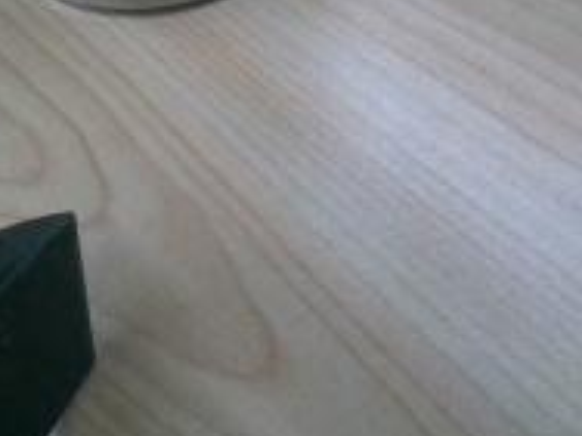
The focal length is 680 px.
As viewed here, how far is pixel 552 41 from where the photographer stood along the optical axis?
4.27 inches

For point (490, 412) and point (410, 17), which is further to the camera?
point (410, 17)

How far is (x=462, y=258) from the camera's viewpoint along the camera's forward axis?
0.307 feet

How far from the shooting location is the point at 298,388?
0.289ft

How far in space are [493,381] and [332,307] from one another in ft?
0.076

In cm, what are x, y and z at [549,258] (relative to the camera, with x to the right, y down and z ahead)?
(3.7, 0.6, 9.2)

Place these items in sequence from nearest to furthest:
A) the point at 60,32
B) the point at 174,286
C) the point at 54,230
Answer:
the point at 54,230 → the point at 174,286 → the point at 60,32

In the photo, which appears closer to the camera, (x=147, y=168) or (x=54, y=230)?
(x=54, y=230)

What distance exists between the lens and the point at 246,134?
10.5 centimetres

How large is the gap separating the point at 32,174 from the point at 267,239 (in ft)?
0.124

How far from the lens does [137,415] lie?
0.089 meters

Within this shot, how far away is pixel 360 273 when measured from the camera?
0.094 meters

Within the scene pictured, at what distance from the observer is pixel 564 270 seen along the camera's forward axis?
0.300 feet

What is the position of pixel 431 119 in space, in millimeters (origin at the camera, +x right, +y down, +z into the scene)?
(22, -16, 104)

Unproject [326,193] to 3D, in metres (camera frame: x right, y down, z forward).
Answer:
(0.006, -0.004, 0.100)

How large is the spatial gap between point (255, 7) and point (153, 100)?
25 millimetres

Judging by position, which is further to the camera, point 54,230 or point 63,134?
point 63,134

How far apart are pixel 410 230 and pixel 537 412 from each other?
30 millimetres

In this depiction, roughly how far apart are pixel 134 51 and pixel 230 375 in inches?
2.26

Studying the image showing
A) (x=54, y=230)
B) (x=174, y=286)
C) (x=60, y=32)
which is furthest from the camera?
(x=60, y=32)

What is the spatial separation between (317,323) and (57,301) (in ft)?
0.110

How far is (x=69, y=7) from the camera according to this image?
0.119 m

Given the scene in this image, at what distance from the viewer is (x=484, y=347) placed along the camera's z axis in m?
0.088
